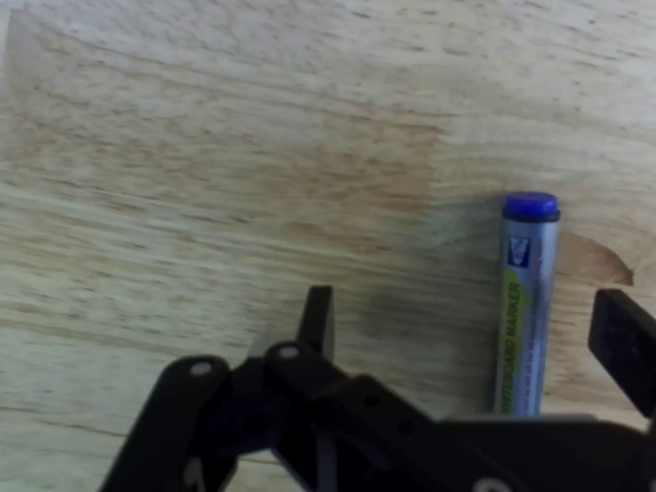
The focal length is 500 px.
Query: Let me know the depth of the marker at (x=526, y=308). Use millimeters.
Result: It's roughly 163 mm from the lens.
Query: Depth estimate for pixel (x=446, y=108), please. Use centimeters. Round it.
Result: About 16 cm.
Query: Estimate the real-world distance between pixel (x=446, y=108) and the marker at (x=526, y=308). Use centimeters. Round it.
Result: Just about 7 cm.
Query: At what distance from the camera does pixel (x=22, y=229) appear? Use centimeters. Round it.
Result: The depth is 18 cm.
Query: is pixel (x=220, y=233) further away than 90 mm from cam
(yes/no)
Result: yes
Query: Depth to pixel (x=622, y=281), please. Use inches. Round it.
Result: Its depth is about 7 in.
